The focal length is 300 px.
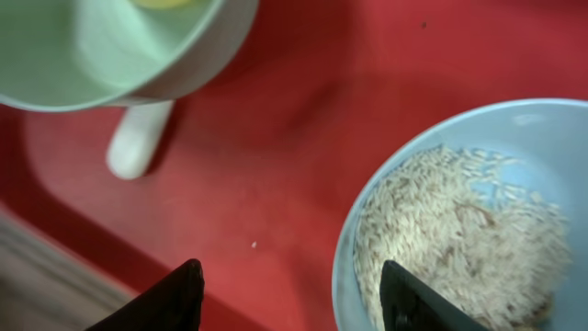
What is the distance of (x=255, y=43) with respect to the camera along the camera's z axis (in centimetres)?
13.9

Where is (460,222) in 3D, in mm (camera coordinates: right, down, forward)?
(72, 25, 126)

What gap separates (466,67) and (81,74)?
170 millimetres

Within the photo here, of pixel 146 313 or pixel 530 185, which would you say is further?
pixel 530 185

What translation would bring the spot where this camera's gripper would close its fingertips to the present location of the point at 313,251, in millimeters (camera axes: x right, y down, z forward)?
(11, 8, 51)

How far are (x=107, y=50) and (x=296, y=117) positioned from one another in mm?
93

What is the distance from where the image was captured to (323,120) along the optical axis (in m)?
0.14

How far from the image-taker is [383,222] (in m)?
0.13

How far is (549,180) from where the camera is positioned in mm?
117

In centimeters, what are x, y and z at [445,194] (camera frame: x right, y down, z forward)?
(6.5, 1.3, 12.6)

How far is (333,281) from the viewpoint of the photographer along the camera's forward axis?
12.6cm

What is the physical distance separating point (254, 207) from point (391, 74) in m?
0.09

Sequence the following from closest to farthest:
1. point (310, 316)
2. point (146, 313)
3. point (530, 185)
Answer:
point (146, 313)
point (530, 185)
point (310, 316)

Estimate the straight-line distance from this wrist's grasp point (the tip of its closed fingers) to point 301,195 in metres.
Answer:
0.05

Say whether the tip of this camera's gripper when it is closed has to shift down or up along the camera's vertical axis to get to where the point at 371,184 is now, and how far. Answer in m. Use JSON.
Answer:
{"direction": "up", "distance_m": 0.027}

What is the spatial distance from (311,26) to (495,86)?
85mm

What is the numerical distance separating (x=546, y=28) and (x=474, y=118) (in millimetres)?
56

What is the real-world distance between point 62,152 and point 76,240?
0.05 meters

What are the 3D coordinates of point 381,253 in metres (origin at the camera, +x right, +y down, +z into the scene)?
(0.039, 0.038, 0.129)

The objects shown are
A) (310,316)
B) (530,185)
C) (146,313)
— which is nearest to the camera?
(146,313)

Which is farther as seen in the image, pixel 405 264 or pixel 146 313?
pixel 405 264

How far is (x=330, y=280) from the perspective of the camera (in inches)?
5.78

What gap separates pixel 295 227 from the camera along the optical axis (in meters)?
0.15

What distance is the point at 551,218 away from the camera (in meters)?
0.12

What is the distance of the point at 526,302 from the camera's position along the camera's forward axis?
126mm

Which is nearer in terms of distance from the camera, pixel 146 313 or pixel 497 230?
pixel 146 313

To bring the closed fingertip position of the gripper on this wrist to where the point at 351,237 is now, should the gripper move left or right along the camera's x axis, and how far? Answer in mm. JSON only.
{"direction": "right", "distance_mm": 26}
